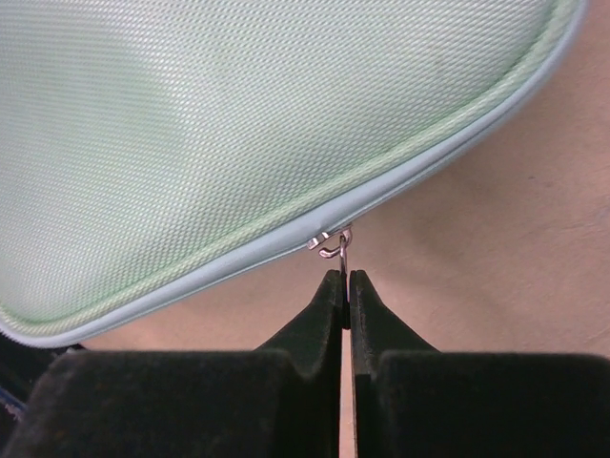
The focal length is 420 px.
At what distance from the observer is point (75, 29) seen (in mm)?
132

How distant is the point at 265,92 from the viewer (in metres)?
0.113

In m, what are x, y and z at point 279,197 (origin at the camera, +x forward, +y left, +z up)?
(0.115, 0.007, 0.008)

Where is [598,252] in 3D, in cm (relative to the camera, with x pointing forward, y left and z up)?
(16.9, -13.0, -1.0)

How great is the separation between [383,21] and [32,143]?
0.119 metres

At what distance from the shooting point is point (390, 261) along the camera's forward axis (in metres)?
0.201

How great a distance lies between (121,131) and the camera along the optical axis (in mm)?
131

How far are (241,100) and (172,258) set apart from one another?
0.166ft

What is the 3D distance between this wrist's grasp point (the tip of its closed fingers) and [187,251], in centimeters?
5.6

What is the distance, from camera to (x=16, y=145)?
0.486 feet

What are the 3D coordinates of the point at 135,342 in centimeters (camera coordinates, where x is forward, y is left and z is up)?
(26.1, 10.1, -6.8)

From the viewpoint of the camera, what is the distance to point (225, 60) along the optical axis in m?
0.116

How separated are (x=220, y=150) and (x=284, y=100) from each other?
0.89 inches

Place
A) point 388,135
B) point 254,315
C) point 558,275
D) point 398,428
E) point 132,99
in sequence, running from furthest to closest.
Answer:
point 254,315 > point 558,275 > point 132,99 > point 388,135 > point 398,428

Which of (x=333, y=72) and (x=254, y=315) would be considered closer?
(x=333, y=72)

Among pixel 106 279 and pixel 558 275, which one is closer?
pixel 106 279

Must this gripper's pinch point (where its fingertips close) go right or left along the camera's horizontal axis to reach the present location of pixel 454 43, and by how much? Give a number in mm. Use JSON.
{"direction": "right", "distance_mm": 19}

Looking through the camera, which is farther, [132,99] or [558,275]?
[558,275]

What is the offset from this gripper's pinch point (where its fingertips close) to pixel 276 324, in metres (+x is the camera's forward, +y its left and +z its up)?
(0.079, 0.030, -0.034)

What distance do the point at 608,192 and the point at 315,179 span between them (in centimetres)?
13.8

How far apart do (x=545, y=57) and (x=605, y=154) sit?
0.104m

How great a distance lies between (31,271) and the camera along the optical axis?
0.493ft

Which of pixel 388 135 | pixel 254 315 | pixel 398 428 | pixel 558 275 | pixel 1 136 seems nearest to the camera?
pixel 398 428

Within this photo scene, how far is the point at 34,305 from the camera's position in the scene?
5.98 inches

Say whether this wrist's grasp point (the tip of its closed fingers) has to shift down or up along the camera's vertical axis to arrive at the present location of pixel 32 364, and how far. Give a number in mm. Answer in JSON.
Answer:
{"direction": "down", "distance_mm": 70}

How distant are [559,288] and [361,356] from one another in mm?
149

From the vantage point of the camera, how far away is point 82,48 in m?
0.132
